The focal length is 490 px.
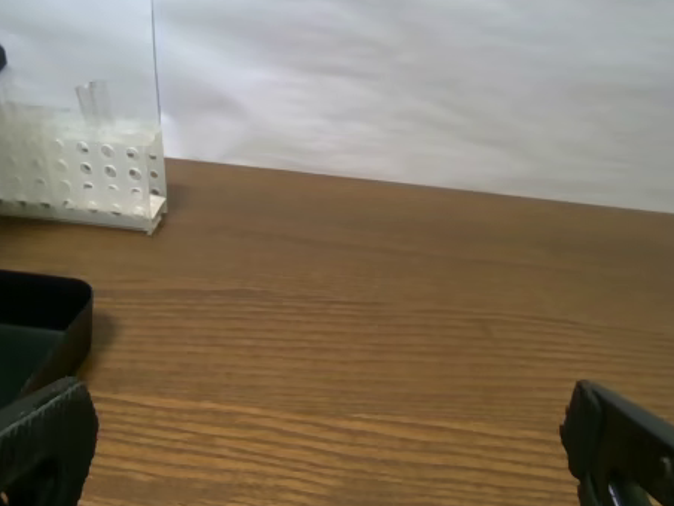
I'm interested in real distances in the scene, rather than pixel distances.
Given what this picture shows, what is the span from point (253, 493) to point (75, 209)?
32.8 centimetres

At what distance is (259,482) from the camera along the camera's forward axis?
26.4 centimetres

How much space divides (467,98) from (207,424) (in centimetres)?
47.4

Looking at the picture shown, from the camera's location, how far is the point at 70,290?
322mm

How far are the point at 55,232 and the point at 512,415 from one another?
1.375ft

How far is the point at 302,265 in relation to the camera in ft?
1.485

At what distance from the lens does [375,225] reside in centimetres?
53.5

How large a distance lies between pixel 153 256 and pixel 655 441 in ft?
1.375

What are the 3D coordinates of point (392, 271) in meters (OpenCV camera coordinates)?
(0.052, 0.018, 0.461)

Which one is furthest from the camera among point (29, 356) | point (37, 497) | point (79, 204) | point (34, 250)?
point (79, 204)

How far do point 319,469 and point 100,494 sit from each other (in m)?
0.116

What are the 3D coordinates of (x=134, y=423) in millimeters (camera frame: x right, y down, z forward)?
(-120, 101, 285)

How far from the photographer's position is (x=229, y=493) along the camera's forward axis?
0.842 feet

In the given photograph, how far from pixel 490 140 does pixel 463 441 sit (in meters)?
0.418

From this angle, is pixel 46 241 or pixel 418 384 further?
pixel 46 241

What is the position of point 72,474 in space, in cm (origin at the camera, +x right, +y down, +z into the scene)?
(-5.0, 4.2, 9.0)

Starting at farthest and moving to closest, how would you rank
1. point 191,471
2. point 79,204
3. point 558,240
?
point 558,240, point 79,204, point 191,471

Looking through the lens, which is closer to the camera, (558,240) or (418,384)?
(418,384)

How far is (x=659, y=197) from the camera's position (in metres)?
0.654

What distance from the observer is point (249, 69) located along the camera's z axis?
1.867 feet

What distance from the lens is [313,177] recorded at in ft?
2.049

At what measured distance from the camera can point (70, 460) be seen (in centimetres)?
9.0

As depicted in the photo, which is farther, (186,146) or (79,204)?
(186,146)
